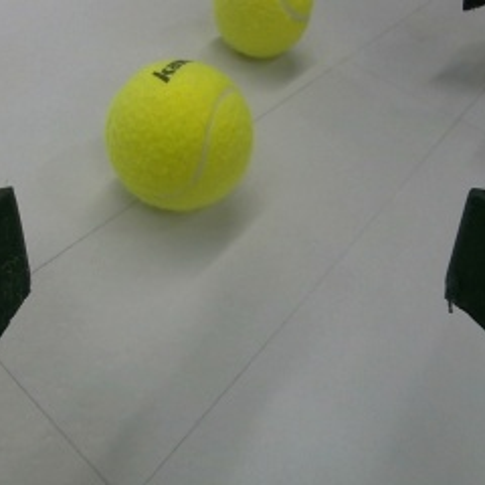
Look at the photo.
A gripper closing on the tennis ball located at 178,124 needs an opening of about 61 mm.
